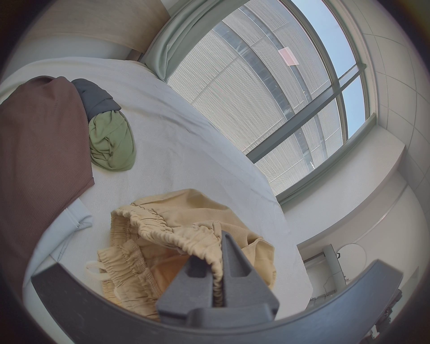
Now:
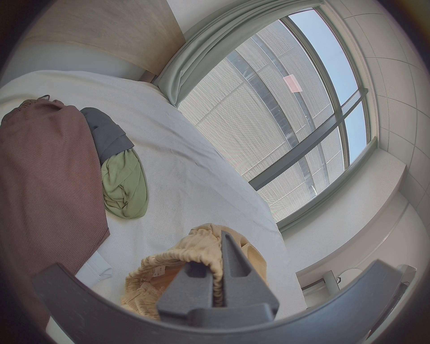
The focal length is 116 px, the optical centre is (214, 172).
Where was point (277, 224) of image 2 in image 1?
[276, 196]
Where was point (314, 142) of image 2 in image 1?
[310, 114]
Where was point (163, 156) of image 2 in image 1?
[152, 121]
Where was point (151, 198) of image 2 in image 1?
[139, 154]
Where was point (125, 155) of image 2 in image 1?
[112, 114]
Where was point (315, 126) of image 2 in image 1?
[312, 100]
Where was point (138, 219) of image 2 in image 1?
[125, 172]
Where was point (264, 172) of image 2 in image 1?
[261, 144]
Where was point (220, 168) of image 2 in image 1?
[215, 138]
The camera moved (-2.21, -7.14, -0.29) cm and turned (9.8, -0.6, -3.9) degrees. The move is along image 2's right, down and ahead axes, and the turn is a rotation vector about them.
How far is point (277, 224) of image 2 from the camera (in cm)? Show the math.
Match in image 1: (276, 196)
Lens distortion: too large to triangulate
Depth ≈ 170.8 cm
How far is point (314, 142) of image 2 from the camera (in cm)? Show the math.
Match in image 1: (310, 114)
Lens distortion: too large to triangulate
Depth ≈ 112.7 cm
